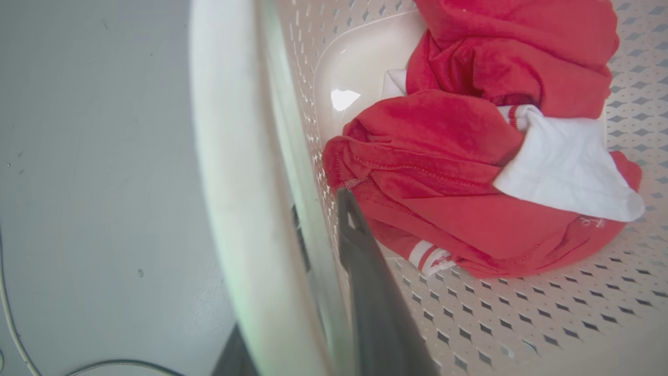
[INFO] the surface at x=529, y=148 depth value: 0.169 m
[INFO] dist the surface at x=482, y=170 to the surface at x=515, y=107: 0.052 m
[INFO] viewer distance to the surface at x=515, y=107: 0.179 m
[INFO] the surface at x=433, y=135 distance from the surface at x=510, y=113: 0.054 m
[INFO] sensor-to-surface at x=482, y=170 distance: 0.176 m
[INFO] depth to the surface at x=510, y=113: 0.181 m
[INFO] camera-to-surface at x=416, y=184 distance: 0.193 m
